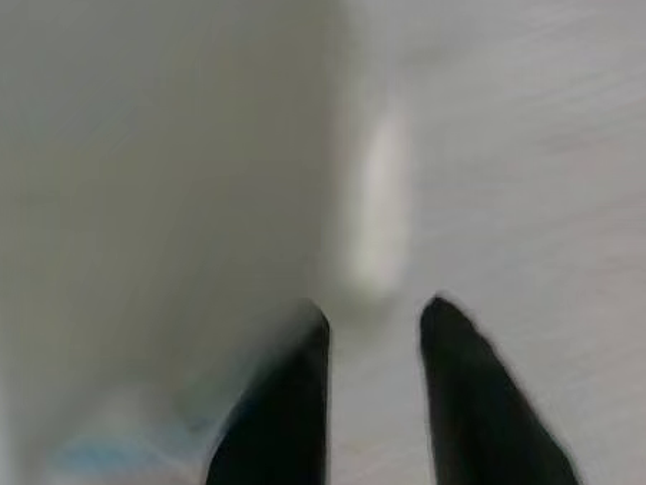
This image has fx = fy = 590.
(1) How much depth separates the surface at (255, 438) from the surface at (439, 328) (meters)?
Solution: About 0.024 meters.
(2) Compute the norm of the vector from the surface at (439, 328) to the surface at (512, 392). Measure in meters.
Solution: About 0.020 meters.
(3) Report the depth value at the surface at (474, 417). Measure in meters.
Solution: About 0.075 meters.
